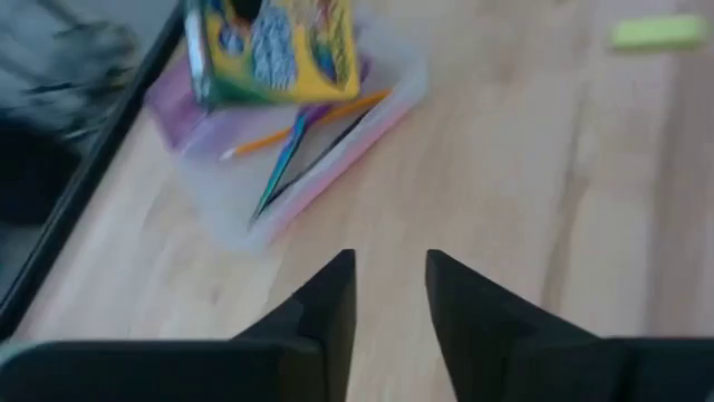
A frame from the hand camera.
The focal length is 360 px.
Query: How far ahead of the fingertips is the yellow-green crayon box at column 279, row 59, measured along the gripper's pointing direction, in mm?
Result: 139 millimeters
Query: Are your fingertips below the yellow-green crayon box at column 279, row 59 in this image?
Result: Yes
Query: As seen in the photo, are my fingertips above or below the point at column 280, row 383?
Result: Above
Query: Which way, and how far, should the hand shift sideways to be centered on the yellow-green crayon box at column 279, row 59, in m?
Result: Left 0.060 meters
